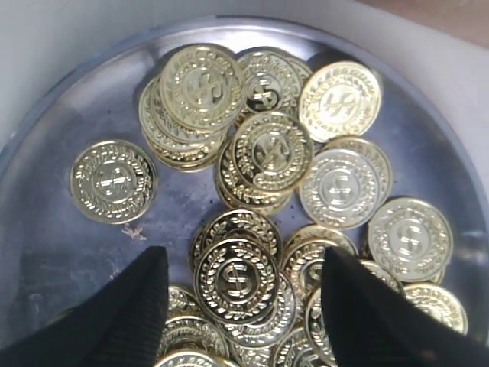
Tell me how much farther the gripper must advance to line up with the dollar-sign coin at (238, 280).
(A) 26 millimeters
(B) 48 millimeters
(A) 26 millimeters
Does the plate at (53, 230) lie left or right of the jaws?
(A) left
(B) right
(A) left
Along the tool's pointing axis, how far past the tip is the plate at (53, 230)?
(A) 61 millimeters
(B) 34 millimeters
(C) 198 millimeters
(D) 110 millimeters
(B) 34 millimeters
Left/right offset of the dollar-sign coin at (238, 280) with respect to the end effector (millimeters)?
3 millimeters left.
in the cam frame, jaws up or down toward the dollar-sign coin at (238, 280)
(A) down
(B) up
(A) down
